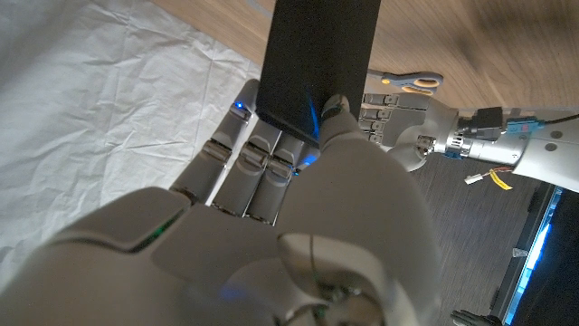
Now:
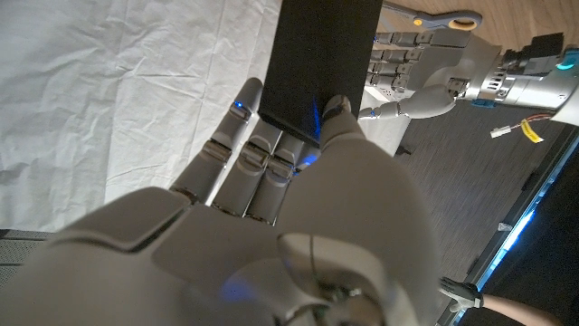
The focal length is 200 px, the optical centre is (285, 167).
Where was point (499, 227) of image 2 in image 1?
[514, 253]
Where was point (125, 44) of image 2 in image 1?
[114, 122]
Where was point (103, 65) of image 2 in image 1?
[93, 143]
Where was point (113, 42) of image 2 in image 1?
[103, 122]
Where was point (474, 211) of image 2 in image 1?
[484, 237]
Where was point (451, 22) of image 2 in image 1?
[416, 80]
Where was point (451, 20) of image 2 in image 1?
[416, 79]
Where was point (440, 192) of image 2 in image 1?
[445, 219]
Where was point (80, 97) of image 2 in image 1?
[69, 175]
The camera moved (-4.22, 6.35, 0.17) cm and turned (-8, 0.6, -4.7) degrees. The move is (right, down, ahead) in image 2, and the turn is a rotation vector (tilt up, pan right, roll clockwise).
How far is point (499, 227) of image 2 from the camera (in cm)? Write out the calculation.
In image 1: (514, 253)
Lens distortion: small, but non-square pixels can throw off triangulation
Depth ~ 130.9 cm
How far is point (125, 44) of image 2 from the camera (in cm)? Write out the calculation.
In image 1: (114, 122)
Lens distortion: small, but non-square pixels can throw off triangulation
Depth ~ 49.1 cm
